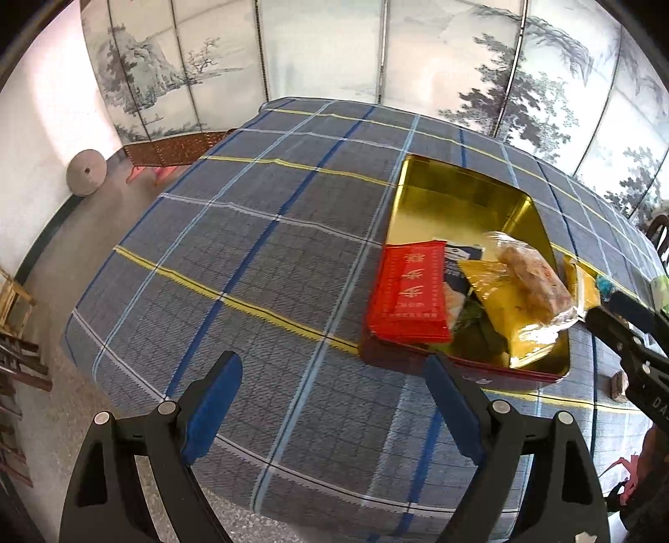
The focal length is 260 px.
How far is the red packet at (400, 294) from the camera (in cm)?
19.0
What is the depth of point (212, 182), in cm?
31.6
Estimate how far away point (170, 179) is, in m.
1.43
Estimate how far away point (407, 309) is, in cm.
17.0
